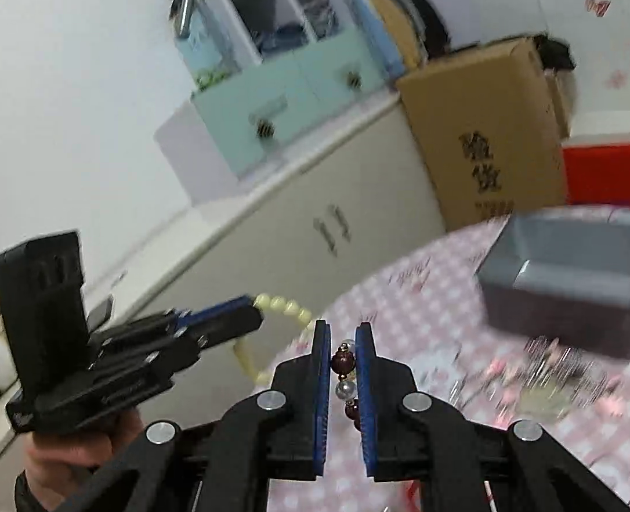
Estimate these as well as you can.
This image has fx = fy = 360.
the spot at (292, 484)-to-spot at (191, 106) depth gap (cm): 56
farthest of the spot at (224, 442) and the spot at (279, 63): spot at (279, 63)
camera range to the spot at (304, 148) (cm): 104
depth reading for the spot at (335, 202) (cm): 98
